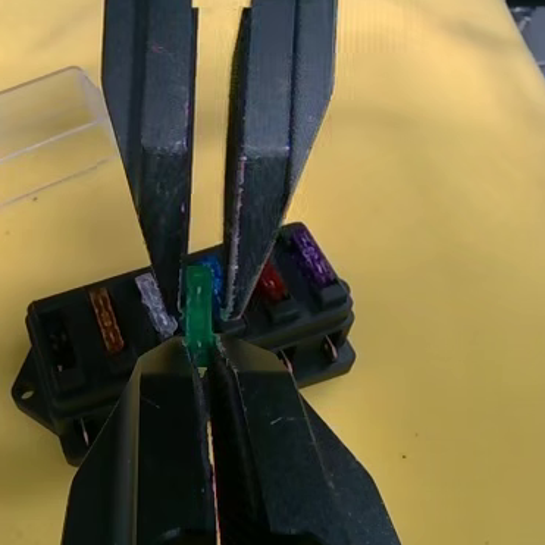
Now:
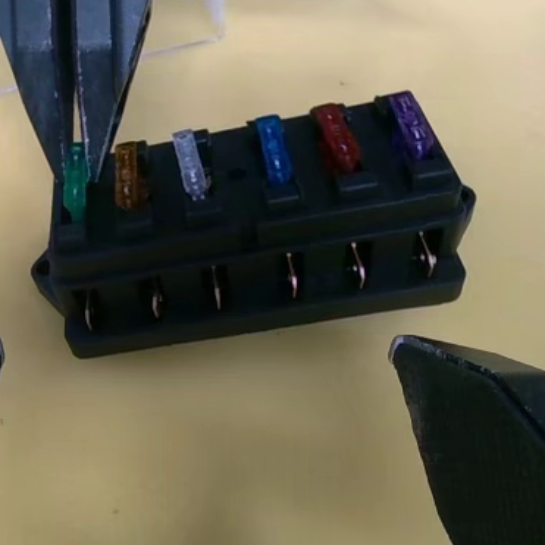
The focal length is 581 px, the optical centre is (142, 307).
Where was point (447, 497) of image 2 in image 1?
on the gripper
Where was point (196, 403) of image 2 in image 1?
hidden
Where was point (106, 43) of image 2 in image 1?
moved
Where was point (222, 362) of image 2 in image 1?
hidden
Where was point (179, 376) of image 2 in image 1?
hidden
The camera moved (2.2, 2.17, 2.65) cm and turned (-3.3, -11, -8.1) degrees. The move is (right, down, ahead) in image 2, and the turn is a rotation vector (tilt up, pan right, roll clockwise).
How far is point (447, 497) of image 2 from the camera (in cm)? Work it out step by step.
Match in image 1: it moves with the camera, so can't triangulate
Estimated depth ≈ 8.5 cm
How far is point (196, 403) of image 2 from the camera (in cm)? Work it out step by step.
Match in image 1: hidden, so can't triangulate
Estimated depth ≈ 14.1 cm
